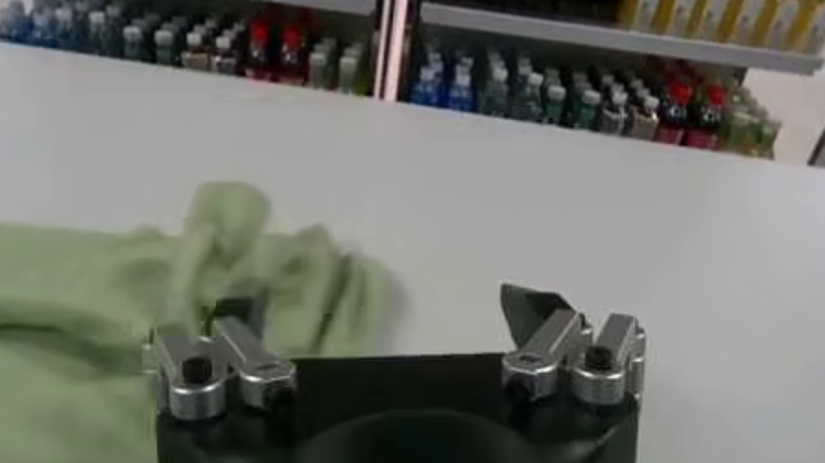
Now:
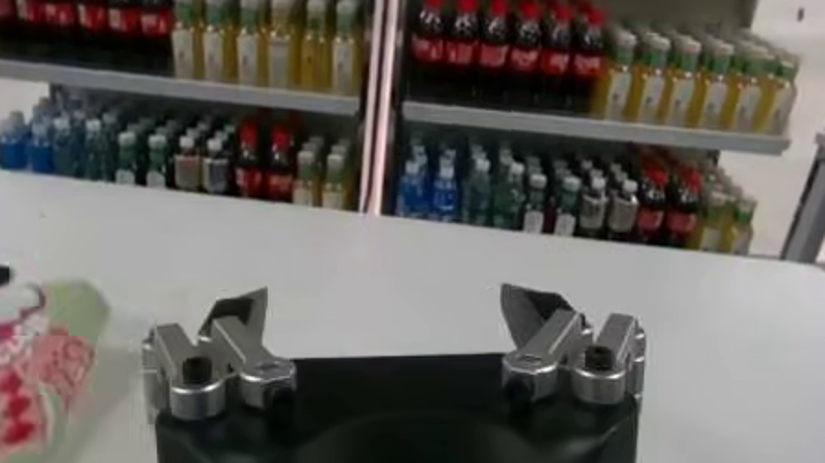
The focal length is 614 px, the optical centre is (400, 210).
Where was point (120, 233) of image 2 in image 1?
[131, 106]
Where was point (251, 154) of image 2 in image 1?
[261, 54]
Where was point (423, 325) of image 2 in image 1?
[451, 208]
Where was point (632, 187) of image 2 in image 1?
[653, 103]
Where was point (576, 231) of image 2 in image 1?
hidden
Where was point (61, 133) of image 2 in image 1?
[64, 25]
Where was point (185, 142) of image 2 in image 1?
[192, 39]
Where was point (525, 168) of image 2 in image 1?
[543, 79]
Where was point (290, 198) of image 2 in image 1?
hidden
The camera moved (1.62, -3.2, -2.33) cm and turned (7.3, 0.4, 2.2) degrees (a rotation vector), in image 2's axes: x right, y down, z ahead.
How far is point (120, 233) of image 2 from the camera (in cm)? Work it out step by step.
Match in image 1: (131, 106)
Lens distortion: small
Without the rotation = (131, 106) rotated by (-7.3, -0.4, -2.2) degrees = (127, 195)
Disparity in y = 195 - 233 = -38 px
Pixels from centre = 195 - 210 = -15 px
Depth = (focal length · move down - pixels from centre · move ahead) / disparity = (614 · (-3.2) - (-15) · (-2.33)) / (-38) = (-1964.8 - 34.95) / (-38) = -1999.75 / (-38) = 52.6 cm
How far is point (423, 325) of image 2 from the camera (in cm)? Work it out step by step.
Match in image 1: (451, 208)
Lens distortion: small
Without the rotation = (451, 208) rotated by (-7.3, -0.4, -2.2) degrees = (448, 285)
Disparity in y = 285 - 325 = -40 px
Pixels from centre = 285 - 210 = 75 px
Depth = (focal length · move down - pixels from centre · move ahead) / disparity = (614 · (-3.2) - 75 · (-2.33)) / (-40) = (-1964.8 - (-174.75)) / (-40) = -1790.05 / (-40) = 44.8 cm
